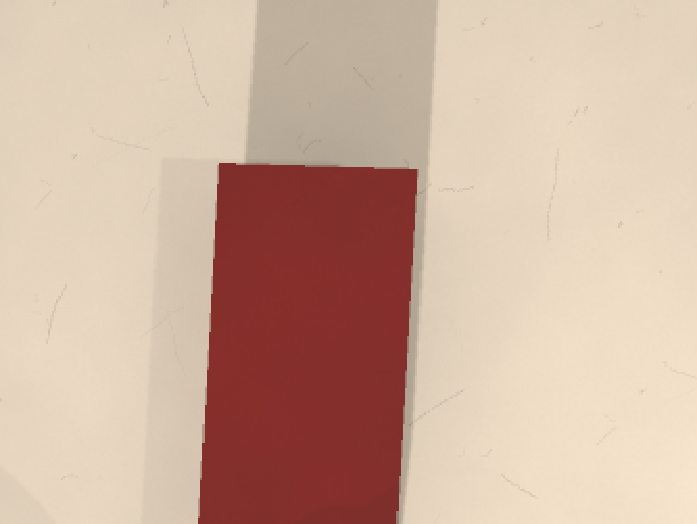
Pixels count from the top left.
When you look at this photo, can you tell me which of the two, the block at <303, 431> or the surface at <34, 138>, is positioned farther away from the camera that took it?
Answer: the surface at <34, 138>
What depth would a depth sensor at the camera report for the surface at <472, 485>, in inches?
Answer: 7.4 in
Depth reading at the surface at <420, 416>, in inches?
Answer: 7.5 in
